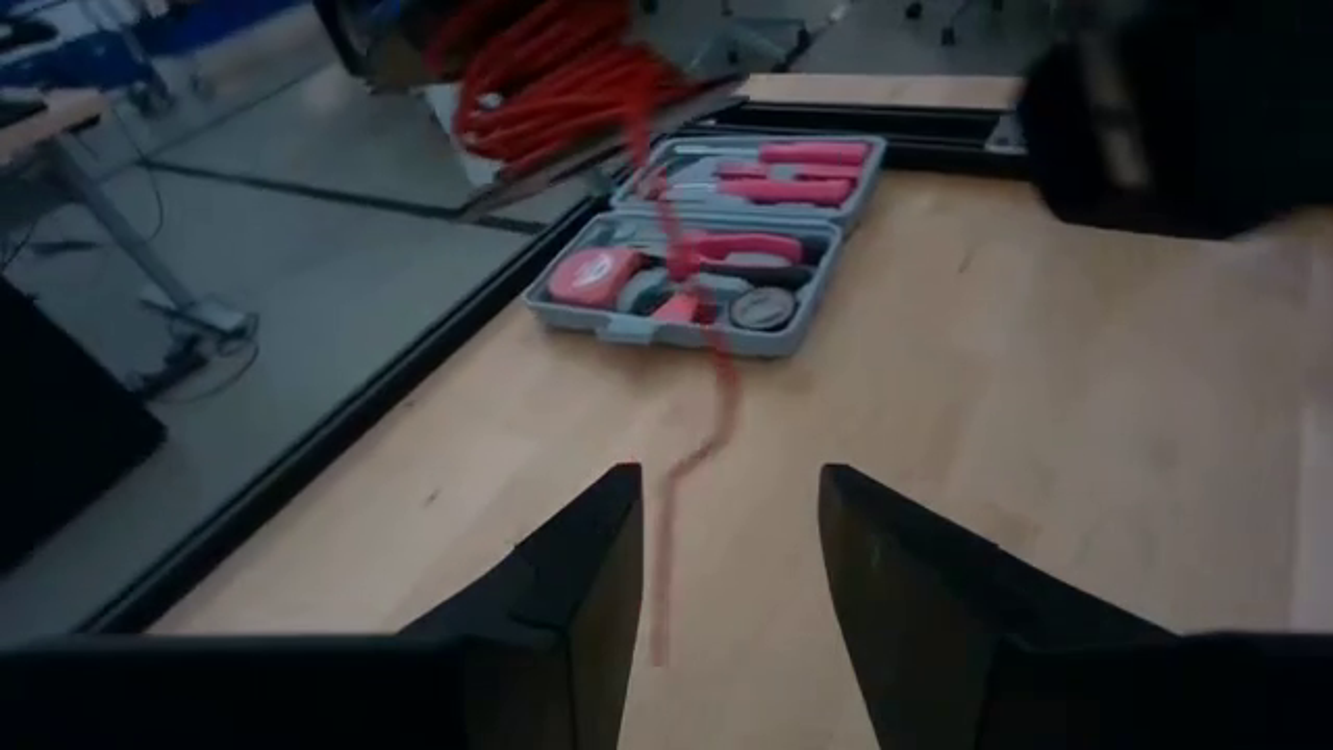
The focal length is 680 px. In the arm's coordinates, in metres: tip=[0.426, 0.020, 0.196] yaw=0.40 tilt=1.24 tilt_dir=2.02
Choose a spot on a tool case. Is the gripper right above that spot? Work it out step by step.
Tool case: pixel (771, 240)
Going straight down, the gripper lands: below the image
Gap right in the image ≈ 0.038 m
Gap up in the image ≈ 0.355 m
Image right, in the arm's axes = (cos(yaw), sin(yaw)) = (cos(0.40), sin(0.40)) = (0.921, 0.389)
Image up, in the arm's axes = (-sin(yaw), cos(yaw)) = (-0.389, 0.921)
Move = gap right * image right + gap up * image up = 0.038 * (0.921, 0.389) + 0.355 * (-0.389, 0.921) = (-0.103, 0.342) m
Target = tip + move = (0.426, 0.020) + (-0.103, 0.342) = (0.323, 0.362) m
Distance to move = sqrt((-0.103)^2 + 0.342^2) = 0.357 m
Lined up (within 0.02 m)? 0.357 >= 0.02, so no
